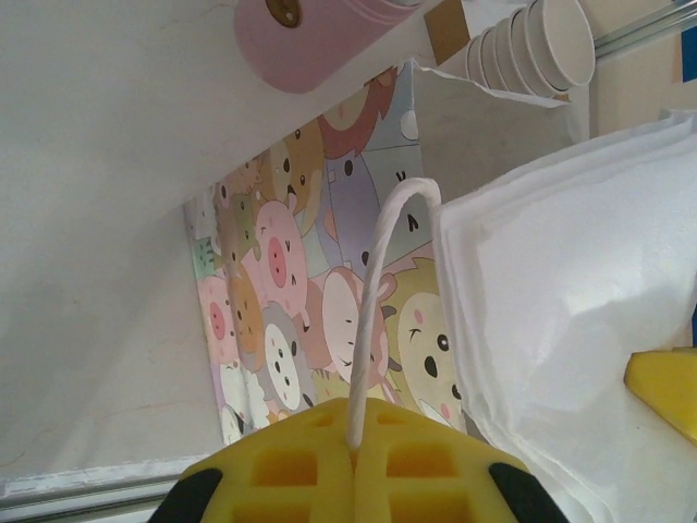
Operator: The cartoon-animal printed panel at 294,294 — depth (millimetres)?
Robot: 208 millimetres
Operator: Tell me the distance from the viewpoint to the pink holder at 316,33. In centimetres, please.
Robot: 33.6 centimetres
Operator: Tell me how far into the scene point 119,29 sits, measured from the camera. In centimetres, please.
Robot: 33.8 centimetres
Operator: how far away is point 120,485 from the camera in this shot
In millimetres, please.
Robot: 316 millimetres
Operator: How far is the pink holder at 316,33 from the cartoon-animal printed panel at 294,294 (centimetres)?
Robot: 23.4 centimetres
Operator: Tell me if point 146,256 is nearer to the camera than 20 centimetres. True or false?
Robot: false
